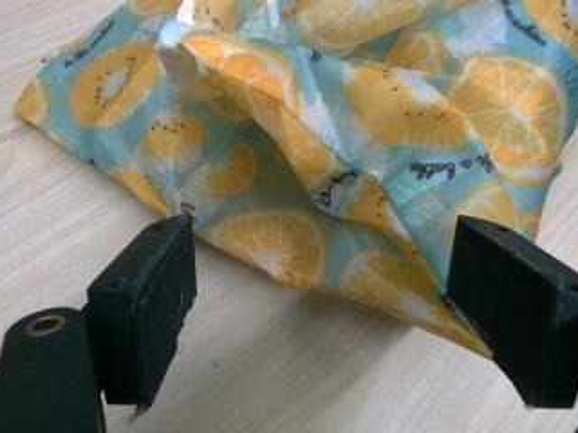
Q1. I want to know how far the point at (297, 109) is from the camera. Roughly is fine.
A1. 12 centimeters

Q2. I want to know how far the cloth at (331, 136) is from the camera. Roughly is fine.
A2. 12 centimeters

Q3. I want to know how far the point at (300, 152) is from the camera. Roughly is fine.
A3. 12 centimeters

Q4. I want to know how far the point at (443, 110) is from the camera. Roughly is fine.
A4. 10 centimeters

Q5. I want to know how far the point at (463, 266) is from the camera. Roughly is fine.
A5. 9 centimeters

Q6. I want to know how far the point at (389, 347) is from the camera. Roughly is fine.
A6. 16 centimeters

